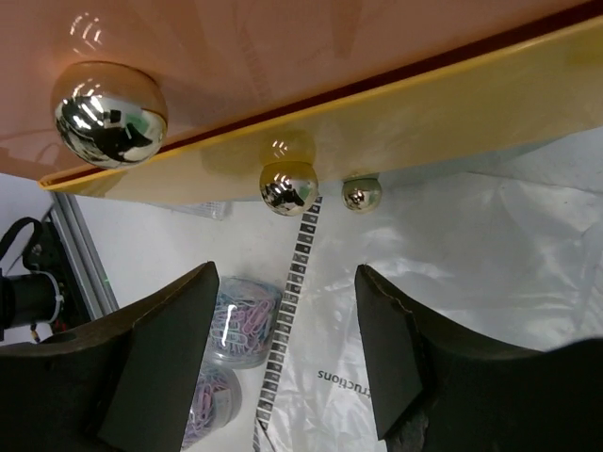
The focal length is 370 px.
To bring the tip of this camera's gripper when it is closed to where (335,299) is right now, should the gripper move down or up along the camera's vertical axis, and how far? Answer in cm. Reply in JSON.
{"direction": "down", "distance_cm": 3.3}

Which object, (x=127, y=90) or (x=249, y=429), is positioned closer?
(x=127, y=90)

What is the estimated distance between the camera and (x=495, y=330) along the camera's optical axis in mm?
221

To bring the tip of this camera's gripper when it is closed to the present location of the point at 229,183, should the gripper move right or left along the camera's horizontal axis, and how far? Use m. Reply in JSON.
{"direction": "left", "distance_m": 0.027}

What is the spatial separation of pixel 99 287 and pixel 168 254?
0.14 m

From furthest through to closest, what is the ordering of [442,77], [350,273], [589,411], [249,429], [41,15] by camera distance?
1. [249,429]
2. [350,273]
3. [442,77]
4. [41,15]
5. [589,411]

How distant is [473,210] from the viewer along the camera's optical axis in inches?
8.90

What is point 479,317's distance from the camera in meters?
0.23

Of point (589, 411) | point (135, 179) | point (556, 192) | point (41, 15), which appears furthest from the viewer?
point (556, 192)

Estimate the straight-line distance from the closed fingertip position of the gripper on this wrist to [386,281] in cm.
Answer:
4.3

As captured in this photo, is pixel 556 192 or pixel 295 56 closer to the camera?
pixel 295 56

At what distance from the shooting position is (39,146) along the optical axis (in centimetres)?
11.6

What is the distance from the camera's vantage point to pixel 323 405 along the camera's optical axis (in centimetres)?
26.9

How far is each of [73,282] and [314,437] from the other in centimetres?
36.4

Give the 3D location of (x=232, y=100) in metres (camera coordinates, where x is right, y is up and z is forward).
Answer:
(-0.018, 0.033, 0.093)

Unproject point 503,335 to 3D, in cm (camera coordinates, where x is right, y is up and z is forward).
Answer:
(12.1, -6.2, 21.9)

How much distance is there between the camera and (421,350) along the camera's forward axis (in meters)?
0.07

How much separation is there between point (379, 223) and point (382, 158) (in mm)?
114

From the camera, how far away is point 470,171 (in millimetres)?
227

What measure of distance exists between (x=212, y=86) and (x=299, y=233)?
0.653 ft

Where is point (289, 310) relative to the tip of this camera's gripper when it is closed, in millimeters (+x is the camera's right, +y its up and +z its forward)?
(-3, -43, 128)

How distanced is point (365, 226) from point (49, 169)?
18.6 centimetres

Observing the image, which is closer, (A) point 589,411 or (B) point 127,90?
(A) point 589,411

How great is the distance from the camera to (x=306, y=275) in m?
0.28

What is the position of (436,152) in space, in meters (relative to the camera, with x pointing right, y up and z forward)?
(0.051, 0.030, 0.140)

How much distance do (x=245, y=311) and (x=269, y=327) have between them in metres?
0.02

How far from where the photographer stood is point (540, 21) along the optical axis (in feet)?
0.22
